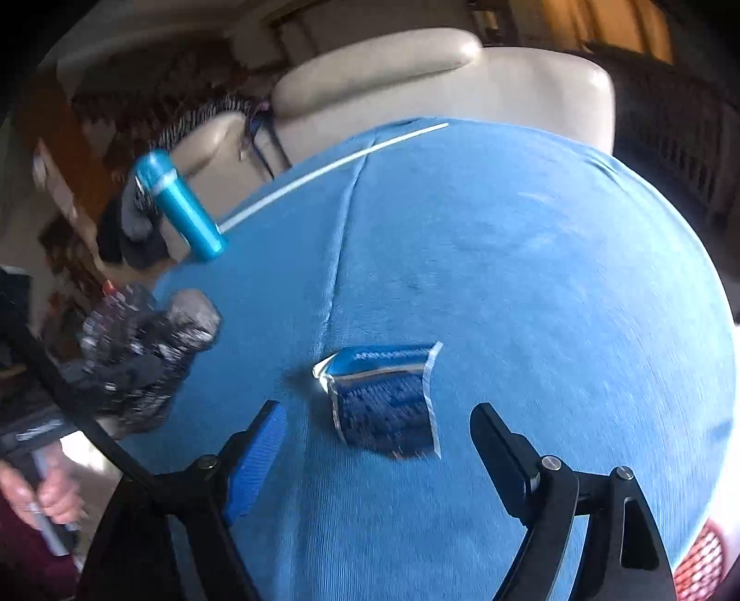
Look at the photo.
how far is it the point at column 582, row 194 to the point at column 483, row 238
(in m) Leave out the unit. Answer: 0.162
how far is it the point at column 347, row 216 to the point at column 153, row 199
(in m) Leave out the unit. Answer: 0.349
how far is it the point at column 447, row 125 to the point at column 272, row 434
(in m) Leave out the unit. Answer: 0.648
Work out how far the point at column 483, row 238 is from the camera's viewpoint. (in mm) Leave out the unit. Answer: 245
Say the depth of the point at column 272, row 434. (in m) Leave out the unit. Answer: 0.098
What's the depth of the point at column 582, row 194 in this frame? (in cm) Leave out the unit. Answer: 24.3
